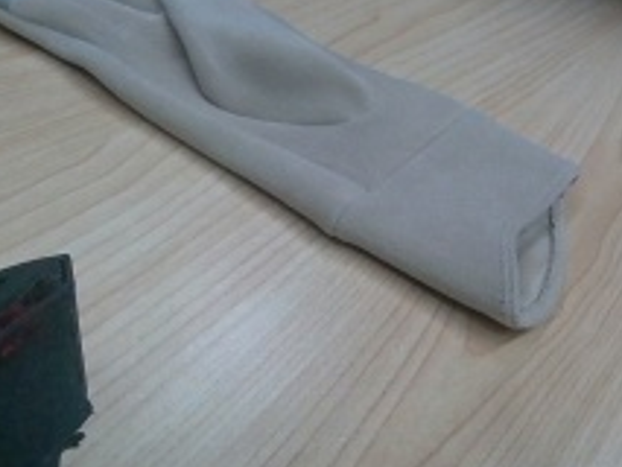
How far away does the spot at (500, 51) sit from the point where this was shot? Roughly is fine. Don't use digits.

twelve inches

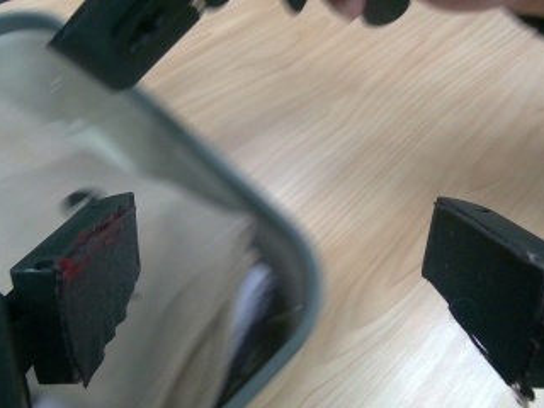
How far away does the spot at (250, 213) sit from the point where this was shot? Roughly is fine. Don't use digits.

seven inches

